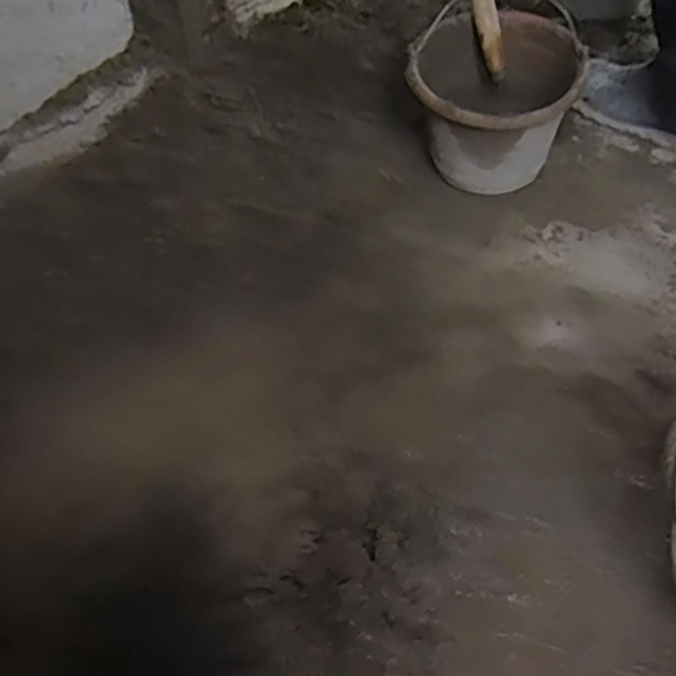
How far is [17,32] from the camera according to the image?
1006 mm

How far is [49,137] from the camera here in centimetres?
107.9

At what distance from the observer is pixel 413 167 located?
3.490 ft

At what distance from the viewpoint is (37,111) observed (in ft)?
3.507

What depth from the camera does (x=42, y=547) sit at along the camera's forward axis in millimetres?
714

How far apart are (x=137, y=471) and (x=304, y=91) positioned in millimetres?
717

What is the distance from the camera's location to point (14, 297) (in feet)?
3.094

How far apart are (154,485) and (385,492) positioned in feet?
0.752

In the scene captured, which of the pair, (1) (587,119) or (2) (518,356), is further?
(1) (587,119)

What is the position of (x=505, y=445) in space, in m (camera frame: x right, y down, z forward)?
(0.173, 0.111, 0.746)

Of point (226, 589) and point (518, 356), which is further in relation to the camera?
point (518, 356)

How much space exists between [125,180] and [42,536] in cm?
54.1

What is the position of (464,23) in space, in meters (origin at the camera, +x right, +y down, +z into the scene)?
(0.174, -0.428, 1.011)

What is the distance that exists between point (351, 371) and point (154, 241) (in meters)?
0.340

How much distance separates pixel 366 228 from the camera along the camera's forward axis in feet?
3.255

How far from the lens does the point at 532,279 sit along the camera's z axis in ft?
2.968

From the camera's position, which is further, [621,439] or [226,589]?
[621,439]

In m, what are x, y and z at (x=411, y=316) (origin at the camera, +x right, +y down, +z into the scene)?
(0.089, -0.026, 0.885)

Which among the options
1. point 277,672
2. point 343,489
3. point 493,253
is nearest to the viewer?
point 277,672

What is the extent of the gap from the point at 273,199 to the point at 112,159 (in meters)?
0.287

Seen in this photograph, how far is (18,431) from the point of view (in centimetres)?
79.2

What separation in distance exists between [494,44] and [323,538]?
0.722 metres

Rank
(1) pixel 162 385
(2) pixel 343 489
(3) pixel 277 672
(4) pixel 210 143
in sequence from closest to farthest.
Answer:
(3) pixel 277 672, (2) pixel 343 489, (1) pixel 162 385, (4) pixel 210 143
